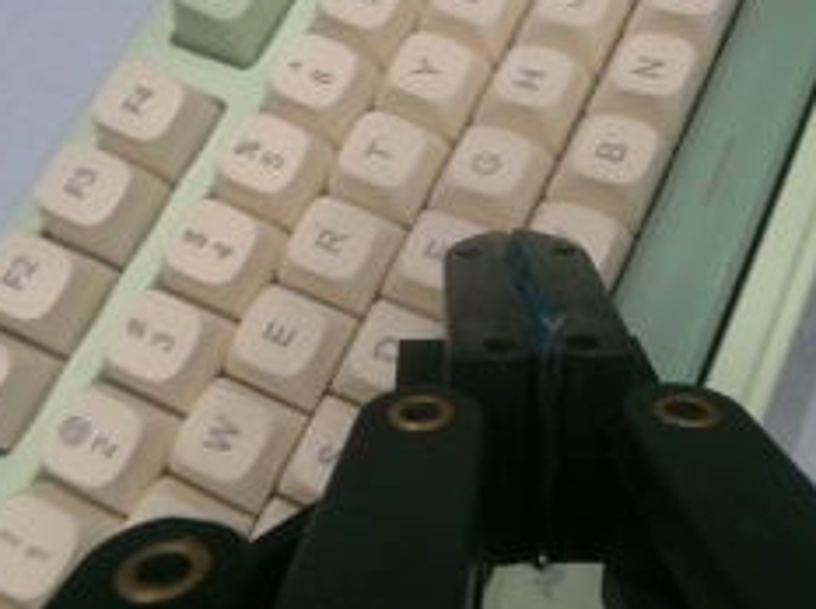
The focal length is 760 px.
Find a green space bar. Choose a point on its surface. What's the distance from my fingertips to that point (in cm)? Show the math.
Where the fingertips would meet: at (503, 314), depth ≈ 10.8 cm
Green space bar: at (684, 274), depth ≈ 12.2 cm
Forward = object depth − fingertip depth = 12.2 − 10.8 = 1.4 cm
Right of the fingertips ≈ 3.0 cm
Down from the fingertips ≈ -0.7 cm
Straight-line distance = √(forward² + right² + down²) = √(1.4² + 3.0² + (-0.7)²) = 3.4 cm
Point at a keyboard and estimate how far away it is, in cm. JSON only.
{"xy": [390, 92], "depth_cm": 13.9}
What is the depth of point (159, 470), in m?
0.125
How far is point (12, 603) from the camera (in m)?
0.117
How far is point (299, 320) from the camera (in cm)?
12.7
